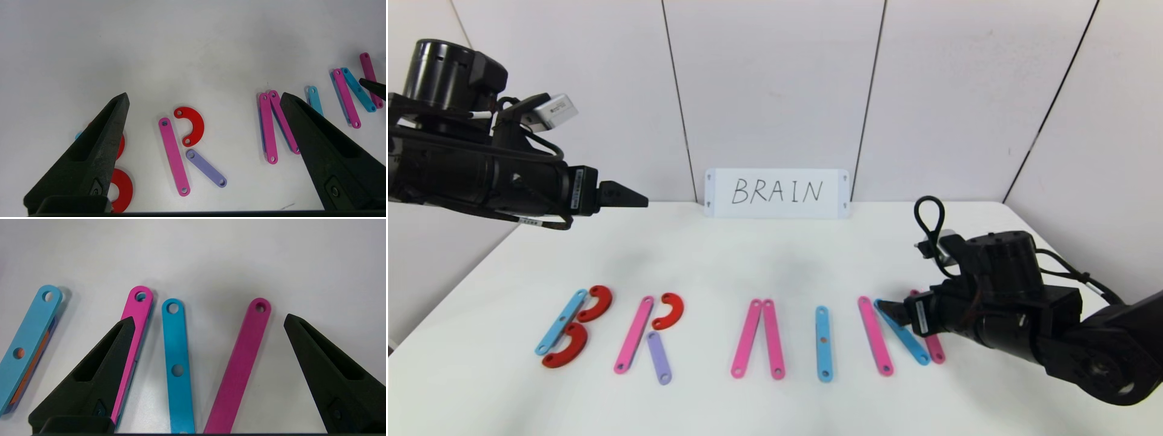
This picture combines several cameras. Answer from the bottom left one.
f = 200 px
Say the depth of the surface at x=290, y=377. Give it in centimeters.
15.7 centimeters

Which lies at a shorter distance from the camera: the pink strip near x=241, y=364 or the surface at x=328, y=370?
The surface at x=328, y=370

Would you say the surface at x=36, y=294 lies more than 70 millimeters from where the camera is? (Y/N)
Y

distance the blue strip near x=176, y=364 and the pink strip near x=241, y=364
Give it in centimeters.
5.1 centimeters

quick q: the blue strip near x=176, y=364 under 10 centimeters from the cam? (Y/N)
N

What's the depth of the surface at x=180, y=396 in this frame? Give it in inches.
5.9 inches

